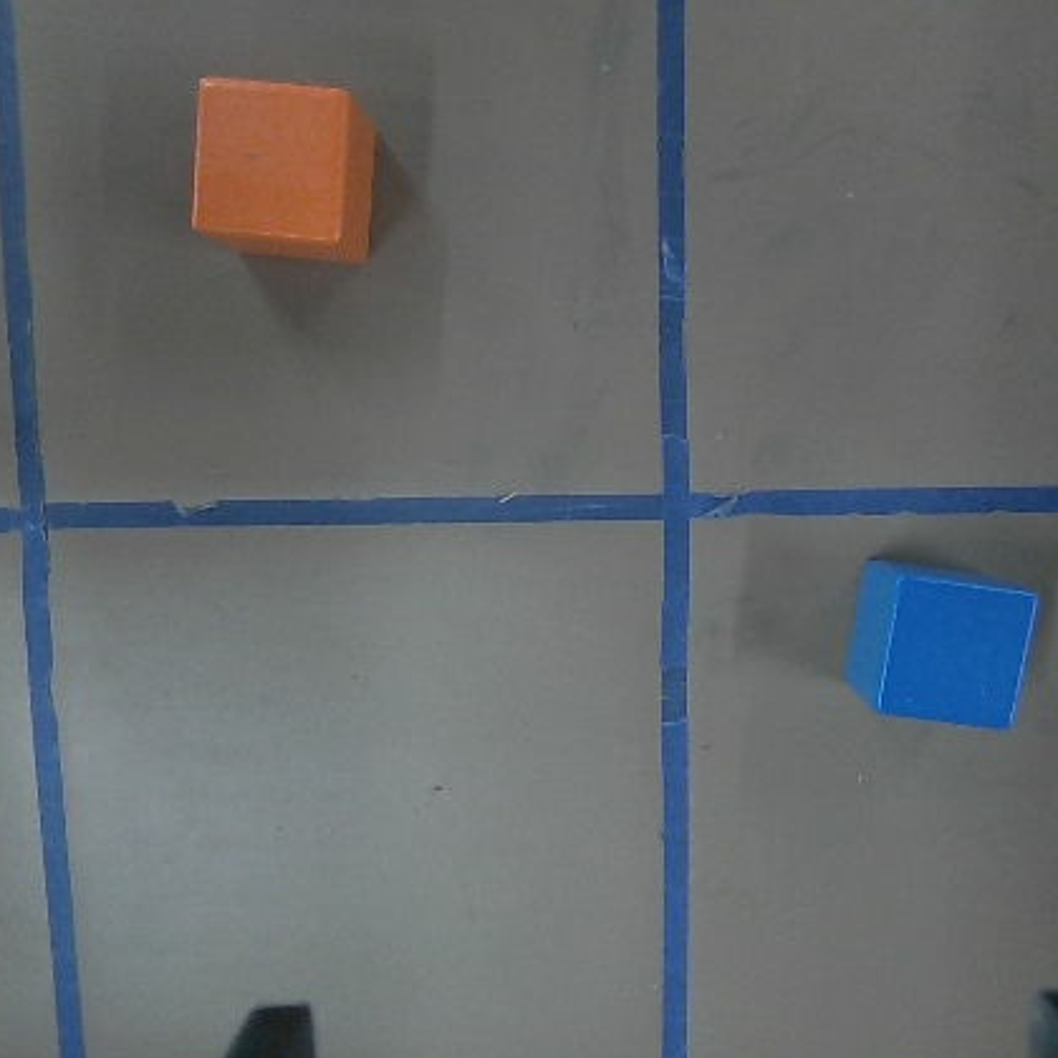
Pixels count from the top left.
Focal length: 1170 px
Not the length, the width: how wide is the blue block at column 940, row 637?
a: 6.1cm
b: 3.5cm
a: 6.1cm
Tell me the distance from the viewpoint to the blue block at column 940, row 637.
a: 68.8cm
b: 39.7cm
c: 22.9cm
b: 39.7cm
